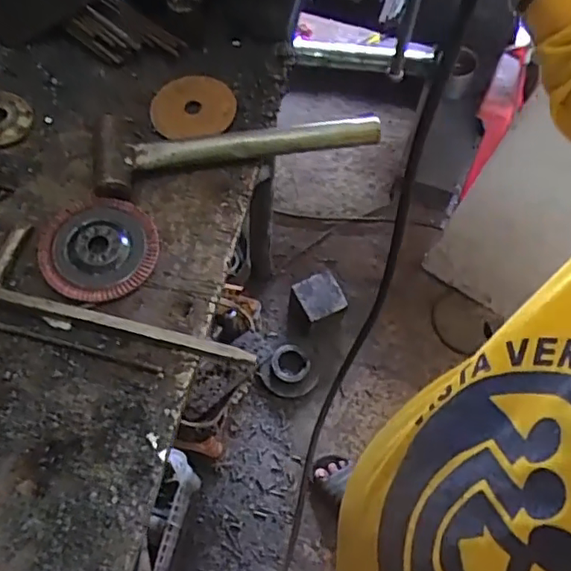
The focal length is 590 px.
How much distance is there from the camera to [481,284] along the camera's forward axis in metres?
1.383

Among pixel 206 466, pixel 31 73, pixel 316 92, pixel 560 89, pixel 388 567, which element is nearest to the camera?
pixel 388 567

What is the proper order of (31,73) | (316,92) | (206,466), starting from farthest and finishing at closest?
1. (316,92)
2. (206,466)
3. (31,73)

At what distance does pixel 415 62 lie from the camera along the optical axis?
1.549 m

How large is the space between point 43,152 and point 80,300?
0.503 ft

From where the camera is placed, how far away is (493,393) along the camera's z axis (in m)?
0.285

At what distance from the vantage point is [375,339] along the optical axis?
133.6cm

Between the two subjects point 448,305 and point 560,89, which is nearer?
point 560,89

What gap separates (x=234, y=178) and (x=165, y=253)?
8.8 cm

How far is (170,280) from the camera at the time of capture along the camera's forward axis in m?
0.464

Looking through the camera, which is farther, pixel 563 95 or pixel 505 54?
pixel 505 54

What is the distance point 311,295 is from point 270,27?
786 millimetres

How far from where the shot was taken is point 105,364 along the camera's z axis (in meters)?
0.430

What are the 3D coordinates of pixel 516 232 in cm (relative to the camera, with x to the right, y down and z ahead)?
(48.2, -11.1, 123.0)

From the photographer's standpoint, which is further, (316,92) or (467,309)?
(316,92)

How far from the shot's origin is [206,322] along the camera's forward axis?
44.5 cm

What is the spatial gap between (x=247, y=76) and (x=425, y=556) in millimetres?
420

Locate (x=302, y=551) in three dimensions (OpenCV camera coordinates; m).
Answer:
(0.033, 0.527, 1.170)

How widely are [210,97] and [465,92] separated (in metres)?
0.932

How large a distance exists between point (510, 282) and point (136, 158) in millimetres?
1081

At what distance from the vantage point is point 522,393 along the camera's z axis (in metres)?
0.272

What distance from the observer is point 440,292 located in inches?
56.98

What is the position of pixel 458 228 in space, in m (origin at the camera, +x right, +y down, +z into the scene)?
(0.371, -0.123, 1.268)
